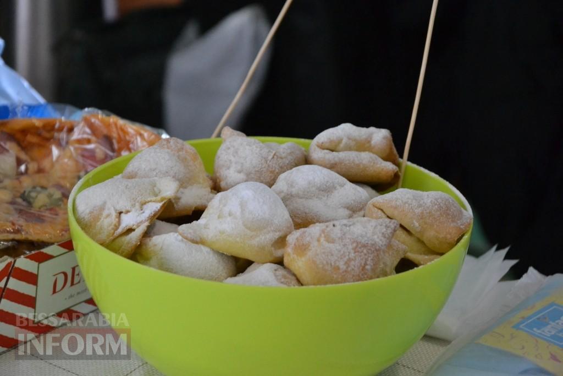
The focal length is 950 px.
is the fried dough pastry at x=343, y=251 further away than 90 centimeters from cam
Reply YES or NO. NO
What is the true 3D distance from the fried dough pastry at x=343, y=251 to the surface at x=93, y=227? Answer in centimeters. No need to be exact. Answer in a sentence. In the real scene, the fried dough pastry at x=343, y=251 and the surface at x=93, y=227 are separated by 17 centimeters, point to point.
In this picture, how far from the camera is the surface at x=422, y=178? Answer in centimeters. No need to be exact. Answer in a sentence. Along the camera's viewing axis, the surface at x=422, y=178 is 74 centimeters out.
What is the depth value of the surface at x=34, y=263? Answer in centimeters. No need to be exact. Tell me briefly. The depth at the surface at x=34, y=263 is 69 centimeters.
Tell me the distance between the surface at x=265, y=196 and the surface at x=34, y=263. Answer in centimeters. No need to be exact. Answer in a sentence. The real-world distance between the surface at x=265, y=196 and the surface at x=34, y=263 is approximately 19 centimeters.
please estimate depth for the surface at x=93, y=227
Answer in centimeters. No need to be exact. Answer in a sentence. The surface at x=93, y=227 has a depth from the camera of 63 centimeters.
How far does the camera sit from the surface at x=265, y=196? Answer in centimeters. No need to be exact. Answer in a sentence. From where the picture was taken, the surface at x=265, y=196 is about 62 centimeters away.
